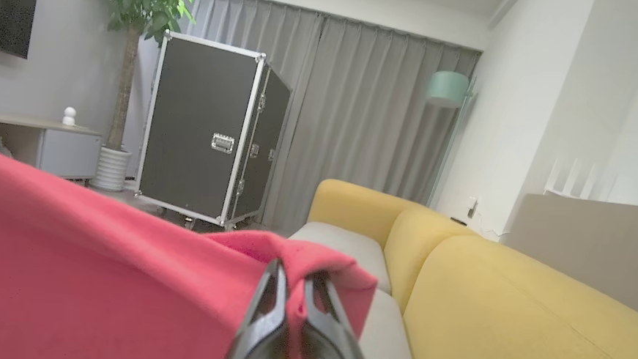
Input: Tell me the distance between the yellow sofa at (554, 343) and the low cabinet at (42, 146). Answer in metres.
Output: 2.69
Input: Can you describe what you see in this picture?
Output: A gripper is holding pinkish-red fabric in a living room with a sofa, a large black case with metal edges, curtains, a lamp and a potted plant.
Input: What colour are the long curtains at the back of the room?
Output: The curtains are grey.
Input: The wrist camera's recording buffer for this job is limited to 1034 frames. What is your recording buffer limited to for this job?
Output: 1034 frames
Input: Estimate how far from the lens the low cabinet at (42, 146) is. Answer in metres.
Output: 2.17
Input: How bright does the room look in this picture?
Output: The room looks brightly lit, with a pale, slightly washed-out area on the right.
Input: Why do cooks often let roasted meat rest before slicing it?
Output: Resting helps the meat keep more of its juices when it is cut.
